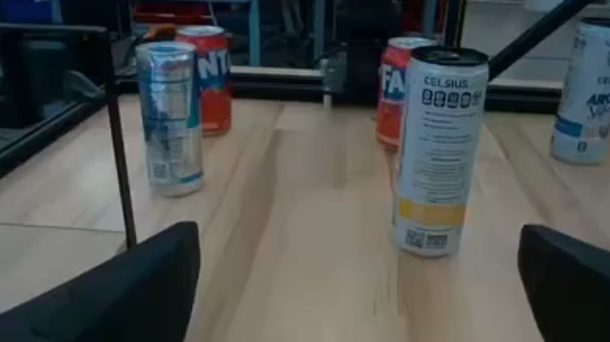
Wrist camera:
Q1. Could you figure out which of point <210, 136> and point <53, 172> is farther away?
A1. point <210, 136>

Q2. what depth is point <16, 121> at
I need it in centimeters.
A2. roughly 285.7 cm

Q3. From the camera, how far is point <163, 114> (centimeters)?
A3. roughly 45.4 cm

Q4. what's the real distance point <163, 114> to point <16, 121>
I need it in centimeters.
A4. roughly 282.7 cm

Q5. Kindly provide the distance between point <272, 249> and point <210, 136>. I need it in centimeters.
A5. roughly 25.4 cm

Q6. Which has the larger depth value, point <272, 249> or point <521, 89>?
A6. point <521, 89>

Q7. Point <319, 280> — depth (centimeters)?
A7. roughly 37.3 cm

